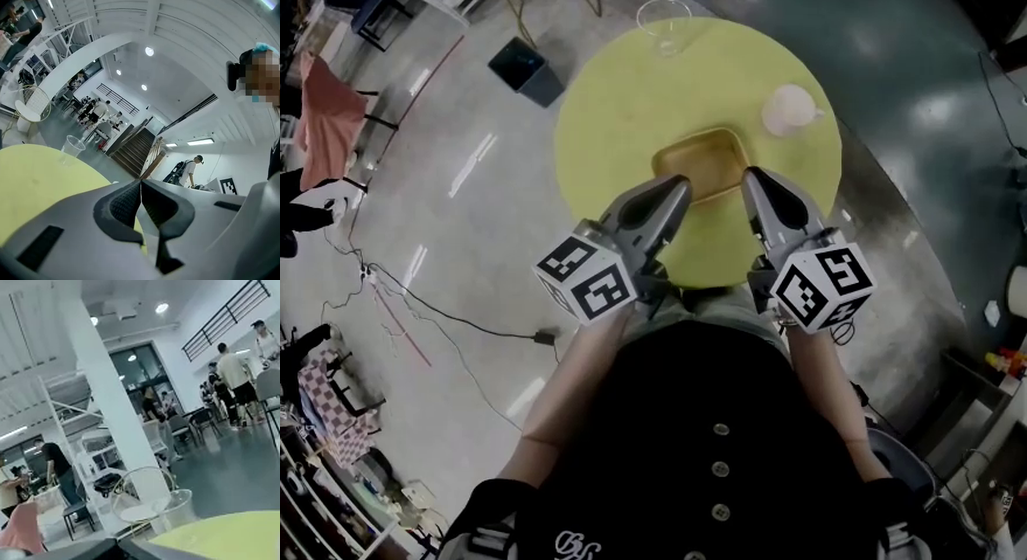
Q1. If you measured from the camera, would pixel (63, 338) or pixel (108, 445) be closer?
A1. Pixel (108, 445) is nearer.

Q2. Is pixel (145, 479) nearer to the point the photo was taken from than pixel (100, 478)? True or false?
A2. True.

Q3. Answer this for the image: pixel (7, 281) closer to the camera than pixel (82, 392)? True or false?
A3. True.

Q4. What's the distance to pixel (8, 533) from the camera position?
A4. Close to 4.5 feet.

